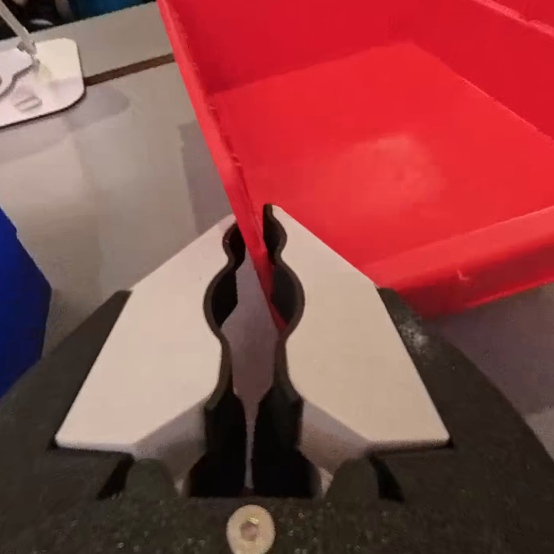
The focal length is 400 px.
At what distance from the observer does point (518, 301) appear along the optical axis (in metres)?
0.23

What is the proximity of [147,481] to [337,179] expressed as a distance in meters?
0.22

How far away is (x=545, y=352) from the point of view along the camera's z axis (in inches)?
8.43

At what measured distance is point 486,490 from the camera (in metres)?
0.06

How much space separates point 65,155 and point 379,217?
276 mm

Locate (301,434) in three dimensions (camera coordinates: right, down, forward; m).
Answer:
(0.004, 0.028, 0.074)

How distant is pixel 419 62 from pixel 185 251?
29.6 cm

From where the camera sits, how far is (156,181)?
308 millimetres

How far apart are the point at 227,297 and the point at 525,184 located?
0.20 meters

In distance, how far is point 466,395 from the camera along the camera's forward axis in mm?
75

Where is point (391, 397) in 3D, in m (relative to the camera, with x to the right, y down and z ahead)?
(0.020, 0.021, 0.074)

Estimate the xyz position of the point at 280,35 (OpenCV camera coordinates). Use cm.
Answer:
(0.3, -19.7, 31.5)

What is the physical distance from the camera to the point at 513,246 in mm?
131

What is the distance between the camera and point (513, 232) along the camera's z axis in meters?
0.13

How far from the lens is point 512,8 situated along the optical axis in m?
0.24

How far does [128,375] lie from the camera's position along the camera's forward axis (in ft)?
0.24
